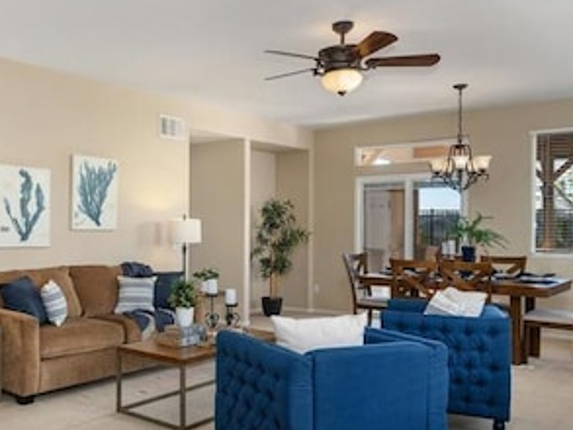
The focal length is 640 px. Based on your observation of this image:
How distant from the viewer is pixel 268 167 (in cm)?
974

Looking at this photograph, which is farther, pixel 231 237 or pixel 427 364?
pixel 231 237

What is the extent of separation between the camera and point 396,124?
9.03 metres

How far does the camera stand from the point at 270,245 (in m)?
9.32

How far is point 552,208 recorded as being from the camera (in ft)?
26.6

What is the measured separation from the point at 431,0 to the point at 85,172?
330 centimetres

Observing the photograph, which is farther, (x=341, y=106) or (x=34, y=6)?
(x=341, y=106)

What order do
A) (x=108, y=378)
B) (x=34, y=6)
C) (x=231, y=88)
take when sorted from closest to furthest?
(x=34, y=6)
(x=108, y=378)
(x=231, y=88)

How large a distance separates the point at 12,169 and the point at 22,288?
46.2 inches

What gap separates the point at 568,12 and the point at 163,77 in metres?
3.29

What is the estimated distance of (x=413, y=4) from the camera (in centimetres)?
448

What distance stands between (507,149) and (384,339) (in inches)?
217

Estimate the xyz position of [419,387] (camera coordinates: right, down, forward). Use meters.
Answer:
(0.57, 0.77, 2.98)

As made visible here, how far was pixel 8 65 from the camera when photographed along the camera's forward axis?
5.24 meters

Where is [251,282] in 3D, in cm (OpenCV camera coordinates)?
(-53, 98, 925)

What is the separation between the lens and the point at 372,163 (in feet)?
30.4

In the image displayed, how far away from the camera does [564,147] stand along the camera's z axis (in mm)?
8017

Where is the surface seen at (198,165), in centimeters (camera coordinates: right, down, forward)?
(-123, -69, 878)

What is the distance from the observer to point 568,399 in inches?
201

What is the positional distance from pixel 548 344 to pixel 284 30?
4657 mm

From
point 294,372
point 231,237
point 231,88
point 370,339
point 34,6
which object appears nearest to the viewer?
point 294,372

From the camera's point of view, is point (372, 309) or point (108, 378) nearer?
point (108, 378)

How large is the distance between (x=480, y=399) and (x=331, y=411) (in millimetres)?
1625
